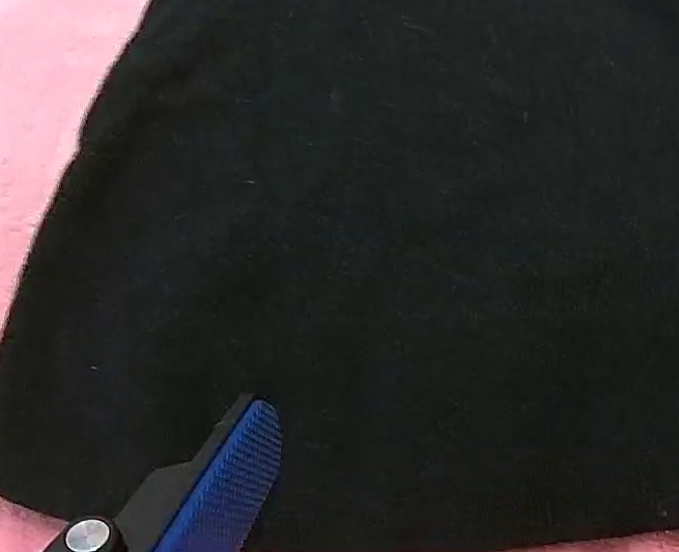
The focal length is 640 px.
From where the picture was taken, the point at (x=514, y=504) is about 13.6 centimeters away.
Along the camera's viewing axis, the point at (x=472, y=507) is 13.6 centimeters out.
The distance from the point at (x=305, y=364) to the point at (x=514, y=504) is 5.8 centimeters.
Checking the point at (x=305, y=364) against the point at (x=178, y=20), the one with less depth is the point at (x=305, y=364).
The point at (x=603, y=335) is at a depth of 14.6 centimeters.
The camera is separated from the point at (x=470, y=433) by 14.2 centimeters.
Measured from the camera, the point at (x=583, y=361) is 14.5 centimeters away.
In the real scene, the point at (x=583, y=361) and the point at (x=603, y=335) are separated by 0.9 centimeters, point to point.
